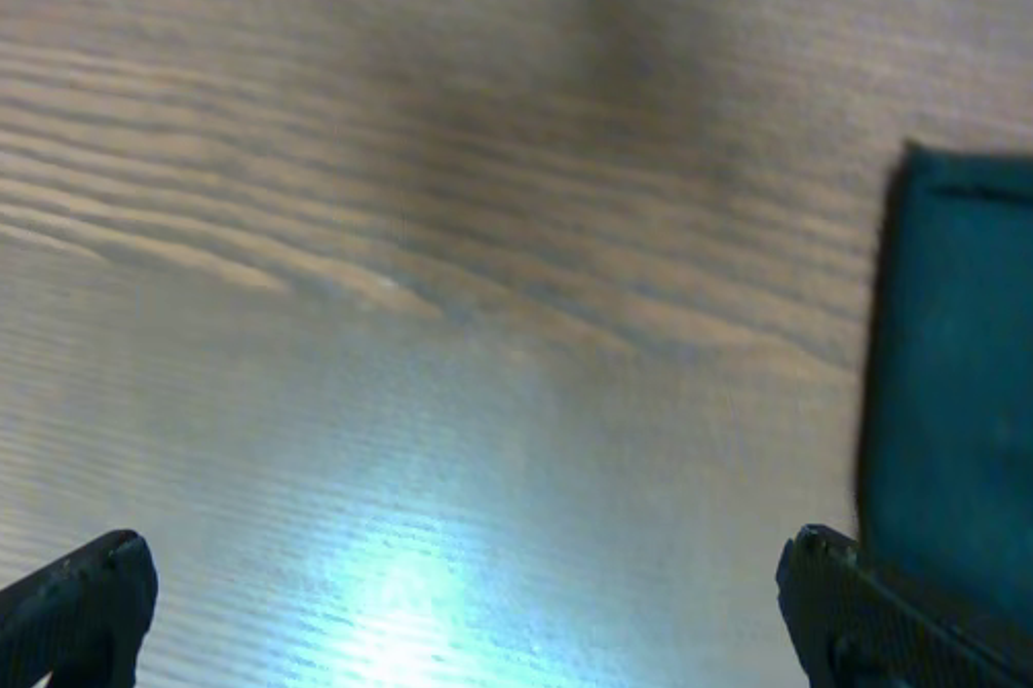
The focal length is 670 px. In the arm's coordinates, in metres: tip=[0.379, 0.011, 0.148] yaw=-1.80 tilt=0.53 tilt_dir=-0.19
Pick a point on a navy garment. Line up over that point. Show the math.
Navy garment: at (990, 426)
Spot straight below the gripper: (476, 447)
Offset right in the picture: about 0.194 m
Offset up in the picture: about 0.010 m
Picture right, in the arm's axes = (cos(yaw), sin(yaw)) = (cos(-1.80), sin(-1.80)) = (-0.227, -0.974)
Picture up, in the arm's axes = (-sin(yaw), cos(yaw)) = (0.974, -0.227)
Move = offset right * picture right + offset up * picture up = 0.194 * (-0.227, -0.974) + 0.010 * (0.974, -0.227) = (-0.034, -0.191) m
Goal = tip + move = (0.379, 0.011) + (-0.034, -0.191) = (0.345, -0.180) m
Distance to move = sqrt((-0.034)^2 + (-0.191)^2) = 0.194 m
Lined up already (within 0.02 m)? 0.194 >= 0.02, so no
